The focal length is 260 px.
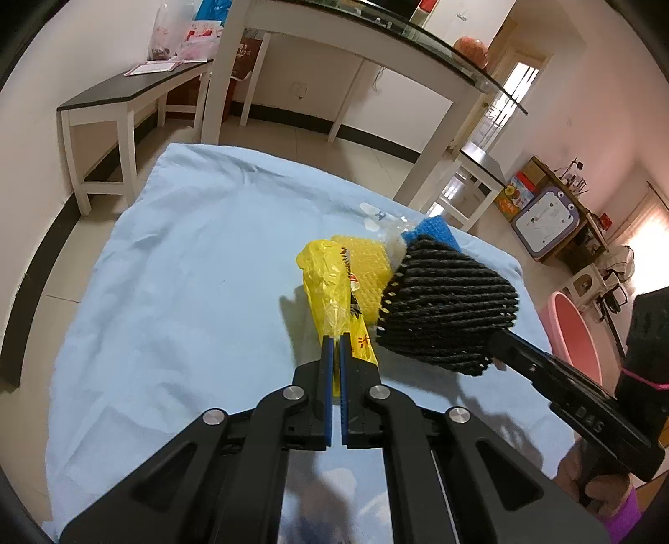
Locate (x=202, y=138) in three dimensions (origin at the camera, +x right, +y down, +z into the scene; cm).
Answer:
(-32.5, -33.5, 50.4)

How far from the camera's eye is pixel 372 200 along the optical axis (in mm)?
281

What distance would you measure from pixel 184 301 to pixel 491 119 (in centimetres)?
354.7

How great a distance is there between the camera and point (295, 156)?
4.299ft

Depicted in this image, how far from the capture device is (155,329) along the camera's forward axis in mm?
128

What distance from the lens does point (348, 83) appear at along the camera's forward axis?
4.510ft

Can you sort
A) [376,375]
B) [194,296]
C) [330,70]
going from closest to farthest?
1. [376,375]
2. [194,296]
3. [330,70]

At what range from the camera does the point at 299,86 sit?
1346 mm

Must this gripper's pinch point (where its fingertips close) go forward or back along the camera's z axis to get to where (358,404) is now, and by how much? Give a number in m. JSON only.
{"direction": "back", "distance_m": 0.053}

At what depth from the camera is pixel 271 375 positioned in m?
0.144

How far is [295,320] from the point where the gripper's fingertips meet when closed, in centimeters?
5.1

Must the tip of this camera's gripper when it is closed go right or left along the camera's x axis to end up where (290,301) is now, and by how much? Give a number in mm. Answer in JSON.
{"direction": "left", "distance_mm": 32}

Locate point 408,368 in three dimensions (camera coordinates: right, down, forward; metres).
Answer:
(0.056, 0.071, 0.182)

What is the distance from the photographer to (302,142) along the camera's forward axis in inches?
56.77

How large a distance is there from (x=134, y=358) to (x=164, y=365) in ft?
0.068

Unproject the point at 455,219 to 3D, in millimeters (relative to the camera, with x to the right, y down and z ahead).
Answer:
(760, -352, 1471)

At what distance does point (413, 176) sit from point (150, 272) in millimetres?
751

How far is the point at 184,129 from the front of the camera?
1.128 m

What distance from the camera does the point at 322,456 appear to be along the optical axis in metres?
0.123

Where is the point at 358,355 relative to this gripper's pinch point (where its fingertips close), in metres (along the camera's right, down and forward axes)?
(0.012, 0.006, -0.005)

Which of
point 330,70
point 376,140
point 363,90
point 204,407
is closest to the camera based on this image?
point 204,407

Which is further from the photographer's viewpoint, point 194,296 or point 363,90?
point 363,90

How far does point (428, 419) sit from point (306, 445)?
40mm

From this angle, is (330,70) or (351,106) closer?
(330,70)

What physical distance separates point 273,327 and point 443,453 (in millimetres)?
129

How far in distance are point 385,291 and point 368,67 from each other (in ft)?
5.867
